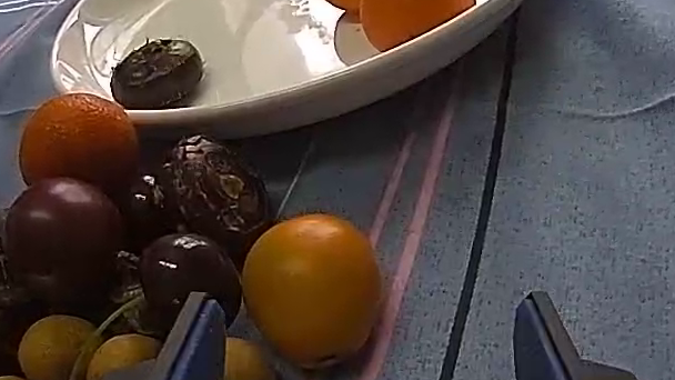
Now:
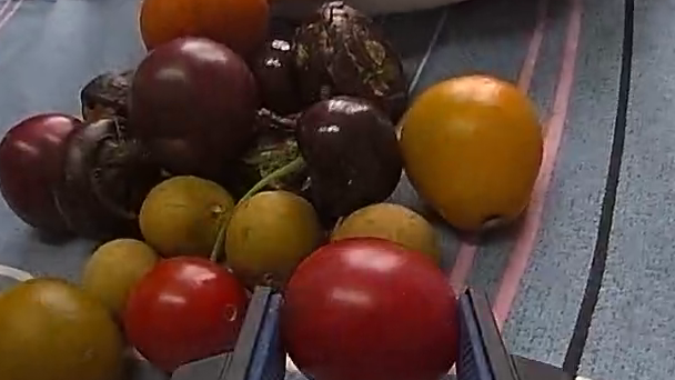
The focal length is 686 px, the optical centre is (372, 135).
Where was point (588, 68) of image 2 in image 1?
[452, 181]
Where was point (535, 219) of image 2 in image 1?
[381, 351]
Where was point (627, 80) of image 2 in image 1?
[490, 196]
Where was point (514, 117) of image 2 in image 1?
[348, 256]
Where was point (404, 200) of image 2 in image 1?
[249, 337]
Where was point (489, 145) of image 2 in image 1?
[321, 286]
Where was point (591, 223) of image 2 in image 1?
[436, 355]
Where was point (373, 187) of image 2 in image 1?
hidden
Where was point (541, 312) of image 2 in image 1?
out of view
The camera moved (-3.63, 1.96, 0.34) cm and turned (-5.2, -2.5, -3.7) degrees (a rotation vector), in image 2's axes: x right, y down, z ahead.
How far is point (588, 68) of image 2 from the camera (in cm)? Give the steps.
Same point in image 1: (452, 181)
Lens distortion: too large to triangulate
Depth by eye ≈ 21.9 cm
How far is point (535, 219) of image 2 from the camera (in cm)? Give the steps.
Same point in image 1: (381, 351)
Lens distortion: too large to triangulate
Depth by eye ≈ 17.7 cm
